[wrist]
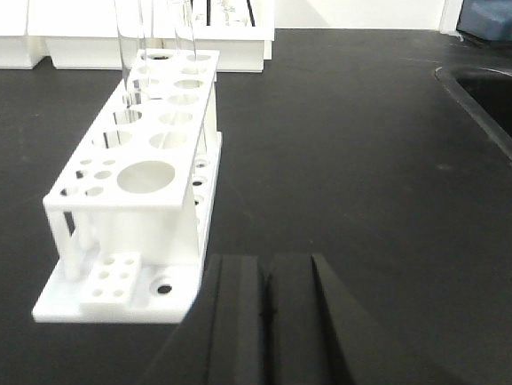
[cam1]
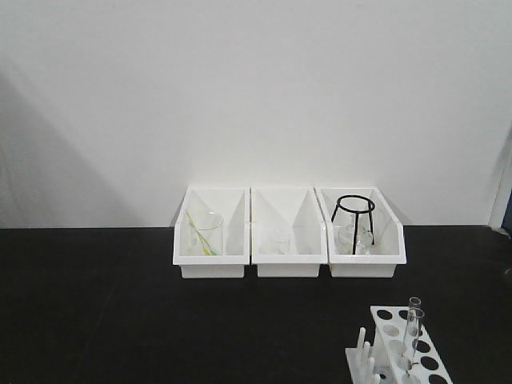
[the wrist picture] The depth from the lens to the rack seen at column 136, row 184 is 0.253 m.
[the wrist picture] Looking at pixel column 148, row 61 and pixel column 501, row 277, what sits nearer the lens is pixel column 501, row 277.
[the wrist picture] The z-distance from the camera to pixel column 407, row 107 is 0.531 m.
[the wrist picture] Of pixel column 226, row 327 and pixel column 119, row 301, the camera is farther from pixel column 119, row 301.
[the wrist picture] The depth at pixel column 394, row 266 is 0.321 m.
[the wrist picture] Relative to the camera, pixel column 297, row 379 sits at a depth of 0.076 m.
